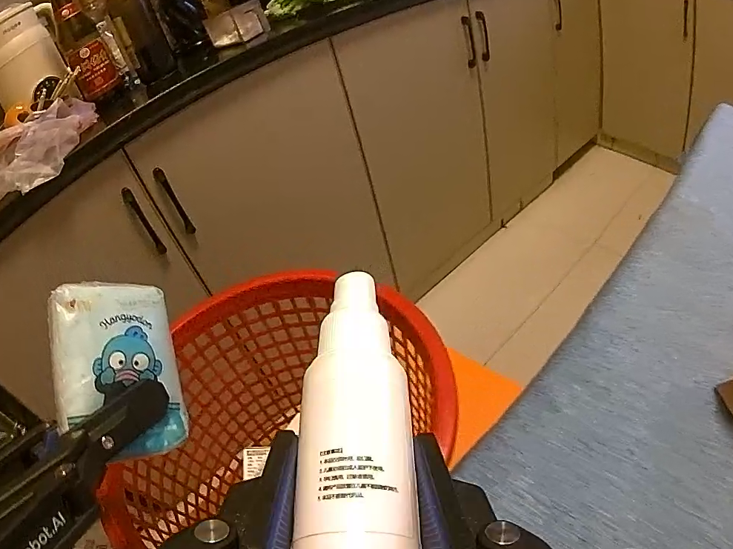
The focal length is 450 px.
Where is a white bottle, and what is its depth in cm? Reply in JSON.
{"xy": [356, 445], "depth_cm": 10.3}
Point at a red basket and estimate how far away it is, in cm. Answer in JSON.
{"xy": [241, 364], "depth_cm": 32.1}
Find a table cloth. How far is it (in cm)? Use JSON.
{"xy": [656, 482], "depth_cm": 15.3}
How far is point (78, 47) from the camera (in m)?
0.538
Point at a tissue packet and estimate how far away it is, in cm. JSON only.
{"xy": [111, 356], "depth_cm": 16.9}
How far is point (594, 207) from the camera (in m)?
1.308
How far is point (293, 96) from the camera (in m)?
0.683
